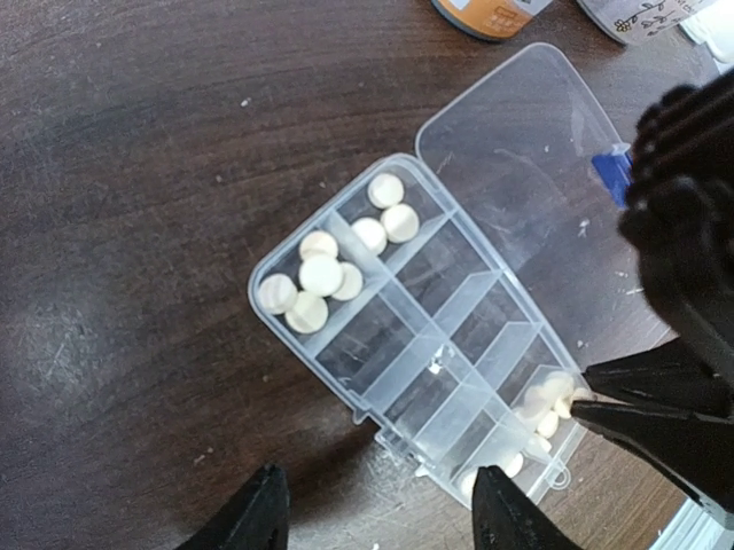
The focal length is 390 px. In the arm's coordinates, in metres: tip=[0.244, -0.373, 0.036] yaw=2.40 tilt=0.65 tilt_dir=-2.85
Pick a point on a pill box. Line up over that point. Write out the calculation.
Pill box: at (444, 340)
Going straight down, the gripper lands at: (352, 457)
Error right in the image ≈ 0.025 m
Error up in the image ≈ 0.039 m
Image right, in the arm's axes = (cos(yaw), sin(yaw)) = (cos(2.40), sin(2.40)) = (-0.737, 0.675)
Image up, in the arm's axes = (-sin(yaw), cos(yaw)) = (-0.675, -0.737)
Move = error right × image right + error up × image up = 0.025 × (-0.737, 0.675) + 0.039 × (-0.675, -0.737) = (-0.045, -0.012) m
Goal = tip + move = (0.244, -0.373) + (-0.045, -0.012) = (0.199, -0.385) m
Length of the move = √((-0.045)² + (-0.012)²) = 0.047 m
Lined up already (within 0.02 m)? 0.047 ≥ 0.02, so no
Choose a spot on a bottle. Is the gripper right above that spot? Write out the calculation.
Bottle: at (487, 20)
Going straight down, the gripper lands at: (352, 457)
Error right in the image ≈ 0.051 m
Error up in the image ≈ 0.173 m
Image right, in the arm's axes = (cos(yaw), sin(yaw)) = (cos(2.40), sin(2.40)) = (-0.737, 0.675)
Image up, in the arm's axes = (-sin(yaw), cos(yaw)) = (-0.675, -0.737)
Move = error right × image right + error up × image up = 0.051 × (-0.737, 0.675) + 0.173 × (-0.675, -0.737) = (-0.154, -0.093) m
Goal = tip + move = (0.244, -0.373) + (-0.154, -0.093) = (0.090, -0.466) m
Length of the move = √((-0.154)² + (-0.093)²) = 0.180 m
Lined up (within 0.02 m)? 0.180 ≥ 0.02, so no
